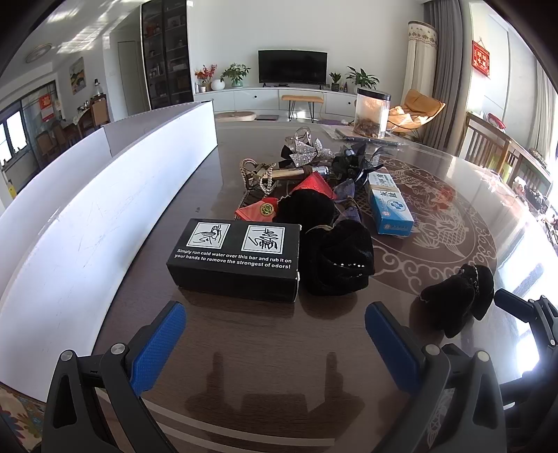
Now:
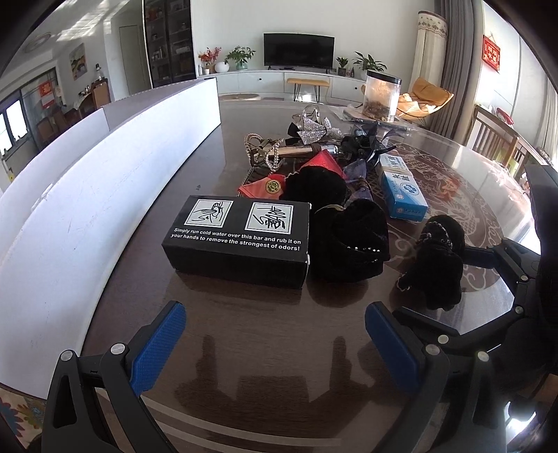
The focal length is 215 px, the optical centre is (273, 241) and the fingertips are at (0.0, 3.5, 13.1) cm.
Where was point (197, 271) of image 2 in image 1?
[198, 288]
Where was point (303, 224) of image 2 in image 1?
[293, 245]
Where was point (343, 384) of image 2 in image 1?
[337, 390]
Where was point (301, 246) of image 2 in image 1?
[291, 264]
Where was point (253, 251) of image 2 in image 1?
[249, 269]
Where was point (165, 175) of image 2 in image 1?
[167, 196]
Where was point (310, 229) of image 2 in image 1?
[300, 249]
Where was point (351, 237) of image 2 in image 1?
[338, 255]
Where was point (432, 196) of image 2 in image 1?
[420, 210]
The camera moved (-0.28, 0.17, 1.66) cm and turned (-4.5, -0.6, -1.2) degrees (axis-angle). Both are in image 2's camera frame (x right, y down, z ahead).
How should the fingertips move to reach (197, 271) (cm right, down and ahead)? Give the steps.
Match in image 1: (198, 288)
Lens distortion: small
Corrected for the turn = (198, 288) rotated by (4.5, 0.6, 1.2) degrees = (201, 269)
Disparity in x = 201 - 197 = 4 px, too small to triangulate
Depth ~ 15.8 cm
Right of the camera ~ -5.9 cm
Down from the camera ~ 2.3 cm
From the fingertips = (right, down, depth) - fingertips = (-5.9, 2.3, 15.8) - (0.0, 3.5, 13.1) = (-5.9, -1.2, 2.7) cm
Is that point where the fingertips would close? no
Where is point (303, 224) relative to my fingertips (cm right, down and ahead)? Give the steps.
Match in image 1: (293, 245)
Lens distortion: small
Corrected for the turn = (293, 245) rotated by (4.5, 0.6, 1.2) degrees = (295, 229)
Disparity in x = 295 - 303 = -8 px, too small to triangulate
Depth ~ 14.8 cm
Right of the camera = (x - centre x) * depth / focal length = (303 - 273) * 14.8 / 215 = 2.1 cm
Down from the camera = (y - centre y) * depth / focal length = (224 - 241) * 14.8 / 215 = -1.2 cm
From the fingertips = (right, down, depth) - fingertips = (2.1, -1.2, 14.8) - (0.0, 3.5, 13.1) = (2.1, -4.7, 1.7) cm
Is that point where the fingertips would close? no
